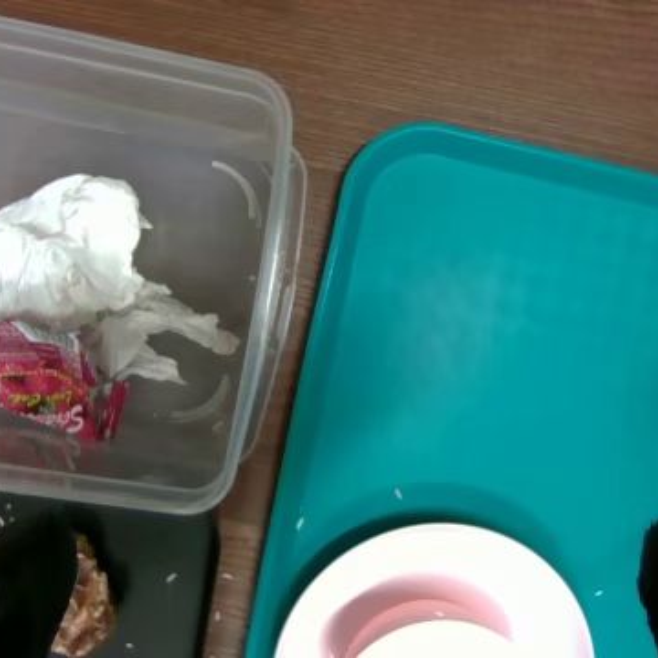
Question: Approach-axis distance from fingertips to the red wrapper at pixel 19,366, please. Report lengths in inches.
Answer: 7 inches

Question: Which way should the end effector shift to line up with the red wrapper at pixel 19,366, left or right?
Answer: left

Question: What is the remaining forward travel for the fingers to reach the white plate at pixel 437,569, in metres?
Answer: 0.18 metres

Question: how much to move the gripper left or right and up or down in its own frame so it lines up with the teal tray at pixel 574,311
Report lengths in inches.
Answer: 5 inches to the right, then 3 inches down

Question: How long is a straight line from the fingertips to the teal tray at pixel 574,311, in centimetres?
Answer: 30 centimetres

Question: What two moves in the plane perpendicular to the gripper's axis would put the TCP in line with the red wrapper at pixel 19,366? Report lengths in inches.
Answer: 6 inches to the left, then 3 inches down

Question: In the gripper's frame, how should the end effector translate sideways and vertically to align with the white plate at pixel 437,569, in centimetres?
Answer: 5 centimetres to the right, then 21 centimetres down

